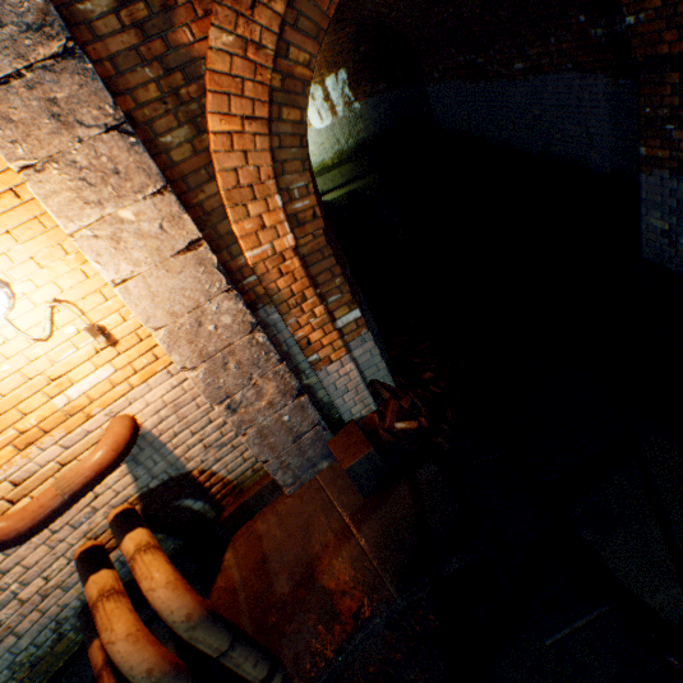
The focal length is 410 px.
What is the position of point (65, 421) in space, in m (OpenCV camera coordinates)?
(-1.95, 0.57, 2.99)

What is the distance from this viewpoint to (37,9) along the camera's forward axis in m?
2.17

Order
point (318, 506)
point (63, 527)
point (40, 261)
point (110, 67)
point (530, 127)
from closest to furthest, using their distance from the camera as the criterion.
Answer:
point (110, 67), point (40, 261), point (63, 527), point (318, 506), point (530, 127)

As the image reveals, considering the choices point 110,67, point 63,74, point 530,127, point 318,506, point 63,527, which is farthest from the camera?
point 530,127

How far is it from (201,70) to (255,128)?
46 centimetres

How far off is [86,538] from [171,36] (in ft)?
11.7

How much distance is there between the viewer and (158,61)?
8.47 ft

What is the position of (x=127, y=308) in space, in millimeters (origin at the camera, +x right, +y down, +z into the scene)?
(-1523, -236, 2988)

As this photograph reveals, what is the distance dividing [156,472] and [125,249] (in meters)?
1.83

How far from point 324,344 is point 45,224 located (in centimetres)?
211

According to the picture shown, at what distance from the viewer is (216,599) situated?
11.7 feet

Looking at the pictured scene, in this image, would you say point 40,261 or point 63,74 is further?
point 40,261

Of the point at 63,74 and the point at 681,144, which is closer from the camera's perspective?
the point at 63,74

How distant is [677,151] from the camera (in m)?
3.61

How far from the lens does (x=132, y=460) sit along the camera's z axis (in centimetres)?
331

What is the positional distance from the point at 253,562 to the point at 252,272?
255cm

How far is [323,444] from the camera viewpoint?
394 cm

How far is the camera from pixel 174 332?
3.00 meters

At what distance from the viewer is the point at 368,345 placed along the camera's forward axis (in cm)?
397

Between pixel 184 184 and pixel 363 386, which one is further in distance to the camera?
pixel 363 386

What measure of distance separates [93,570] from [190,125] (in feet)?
10.3

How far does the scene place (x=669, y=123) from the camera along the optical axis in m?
3.56

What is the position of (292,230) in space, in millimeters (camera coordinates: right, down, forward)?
(-378, -878, 3252)
